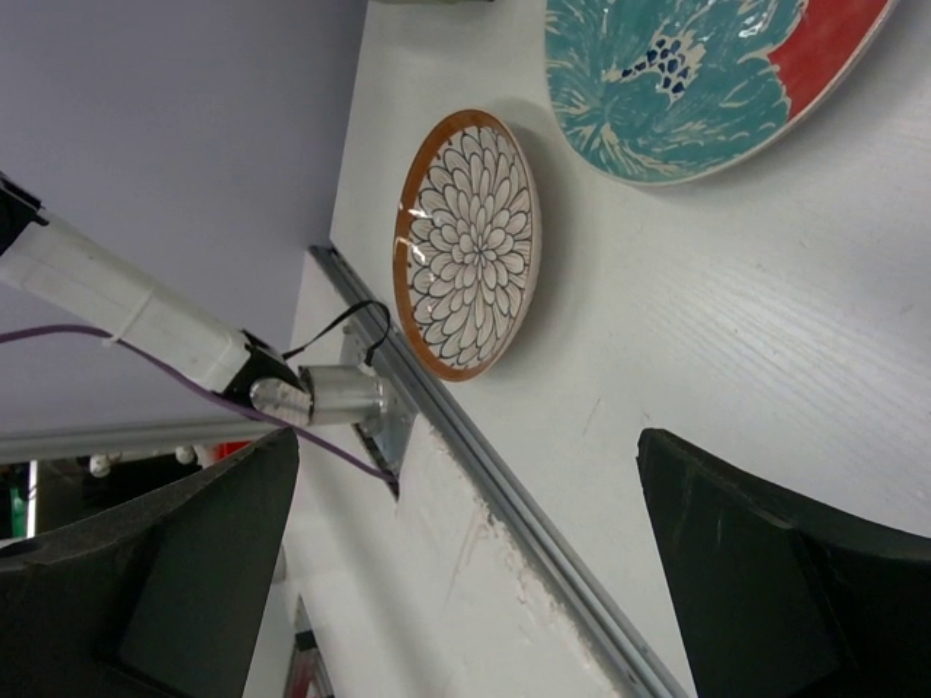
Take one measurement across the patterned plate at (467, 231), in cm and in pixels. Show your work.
Real size ≈ 19.5 cm
Edges: (466, 111), (466, 378)
Size in pixels = 378 - 111 = 267 px
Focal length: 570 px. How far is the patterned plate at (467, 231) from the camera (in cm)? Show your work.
Distance from the camera = focal length * real size / size in pixels = 570 * 19.5 / 267 = 41.6 cm
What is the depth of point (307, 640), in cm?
85.3
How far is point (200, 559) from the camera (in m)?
0.095
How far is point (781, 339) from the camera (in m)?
0.259
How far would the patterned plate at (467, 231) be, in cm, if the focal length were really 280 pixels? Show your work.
Distance from the camera = focal length * real size / size in pixels = 280 * 19.5 / 267 = 20.4 cm
